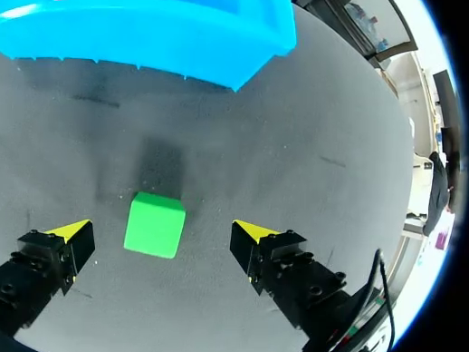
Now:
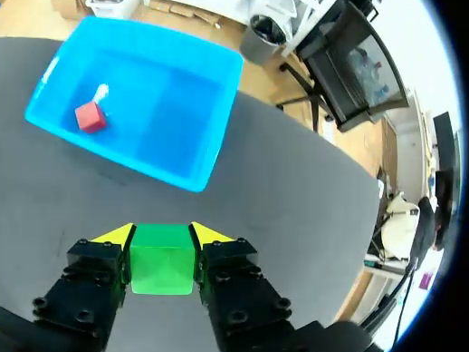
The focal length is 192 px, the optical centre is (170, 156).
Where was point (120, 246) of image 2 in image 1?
on the gripper
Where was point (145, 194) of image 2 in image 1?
[158, 120]
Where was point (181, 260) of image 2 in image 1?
moved
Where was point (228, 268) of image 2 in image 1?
on the gripper
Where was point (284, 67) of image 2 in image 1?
hidden
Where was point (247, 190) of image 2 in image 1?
[312, 105]
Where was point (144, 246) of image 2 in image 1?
moved
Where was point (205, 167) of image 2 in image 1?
[281, 16]
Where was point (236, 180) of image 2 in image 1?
[297, 89]
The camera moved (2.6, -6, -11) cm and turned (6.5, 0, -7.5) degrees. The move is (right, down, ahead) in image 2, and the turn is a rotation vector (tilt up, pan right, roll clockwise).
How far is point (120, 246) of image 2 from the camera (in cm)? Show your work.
Match in image 1: it moves with the camera, so can't triangulate
Depth by eye ≈ 8.3 cm
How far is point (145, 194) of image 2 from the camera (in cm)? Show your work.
Match in image 1: (158, 120)
Lens distortion: small
Corrected for the turn = (158, 120) rotated by (-6.5, 0, 7.5) degrees = (161, 141)
Shift in y = 141 - 194 = -53 px
Pixels from centre = 141 - 156 = -15 px
Depth = (focal length × move down - pixels from centre × move ahead) / shift = (192 × (-6) - (-15) × (-11)) / (-53) = (-1152 - 165) / (-53) = -1317 / (-53) = 24.8 cm
